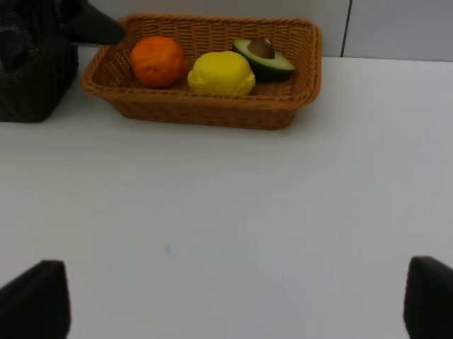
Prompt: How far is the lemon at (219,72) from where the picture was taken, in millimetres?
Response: It's 531 millimetres away.

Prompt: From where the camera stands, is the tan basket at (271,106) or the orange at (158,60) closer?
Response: the tan basket

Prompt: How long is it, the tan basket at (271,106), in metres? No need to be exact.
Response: Best guess, 0.29 metres.

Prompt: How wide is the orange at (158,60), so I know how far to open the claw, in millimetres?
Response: About 70 millimetres across.

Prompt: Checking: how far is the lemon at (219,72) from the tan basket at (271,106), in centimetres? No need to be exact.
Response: It's about 9 centimetres.

